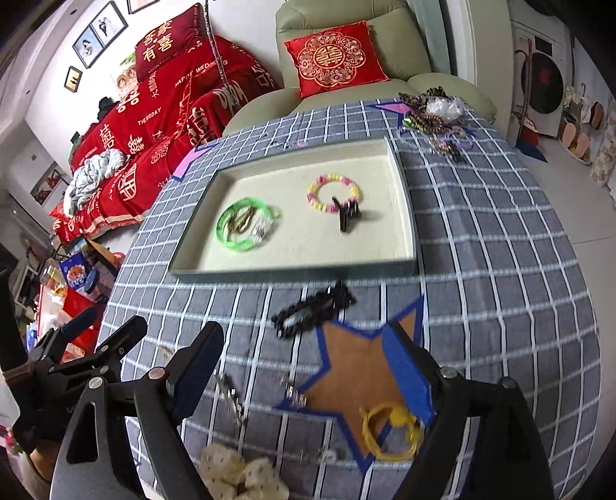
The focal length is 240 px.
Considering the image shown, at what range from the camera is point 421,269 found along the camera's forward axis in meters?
0.212

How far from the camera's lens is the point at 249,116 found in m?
0.753

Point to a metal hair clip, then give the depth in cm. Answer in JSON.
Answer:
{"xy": [231, 395], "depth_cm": 20.0}

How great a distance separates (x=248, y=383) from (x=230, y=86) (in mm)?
1287

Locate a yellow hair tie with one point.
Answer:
(390, 429)

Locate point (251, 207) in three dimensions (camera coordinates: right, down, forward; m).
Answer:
(-0.071, -0.079, 0.322)

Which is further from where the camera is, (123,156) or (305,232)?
(123,156)

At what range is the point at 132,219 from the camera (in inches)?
55.20

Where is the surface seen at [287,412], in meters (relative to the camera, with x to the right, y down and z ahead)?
(-0.013, 0.133, 0.180)

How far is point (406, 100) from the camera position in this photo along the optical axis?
1.135ft

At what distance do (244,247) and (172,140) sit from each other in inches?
47.01

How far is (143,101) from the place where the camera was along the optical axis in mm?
1217

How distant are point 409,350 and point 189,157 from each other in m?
0.696

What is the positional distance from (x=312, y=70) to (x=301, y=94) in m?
0.135

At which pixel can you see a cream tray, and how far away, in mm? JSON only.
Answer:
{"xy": [292, 269], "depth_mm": 219}

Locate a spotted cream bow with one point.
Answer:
(243, 477)

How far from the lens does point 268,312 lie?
240 millimetres

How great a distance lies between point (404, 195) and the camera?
227 mm

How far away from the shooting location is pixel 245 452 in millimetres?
166

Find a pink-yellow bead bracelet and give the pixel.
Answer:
(335, 192)

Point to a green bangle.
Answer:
(246, 223)

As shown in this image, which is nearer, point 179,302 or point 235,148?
point 179,302

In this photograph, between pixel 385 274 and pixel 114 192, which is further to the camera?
pixel 114 192
